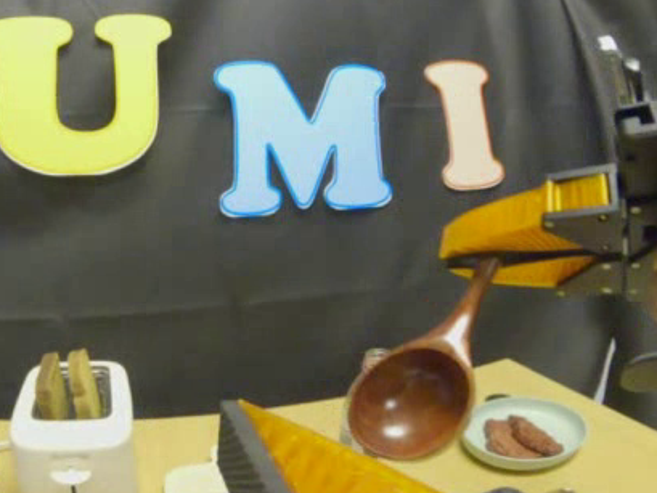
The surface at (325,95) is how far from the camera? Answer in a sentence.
The camera is 956 mm from the surface at (325,95).

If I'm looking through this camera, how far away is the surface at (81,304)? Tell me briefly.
Maybe 806 mm.

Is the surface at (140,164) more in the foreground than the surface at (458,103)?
Yes

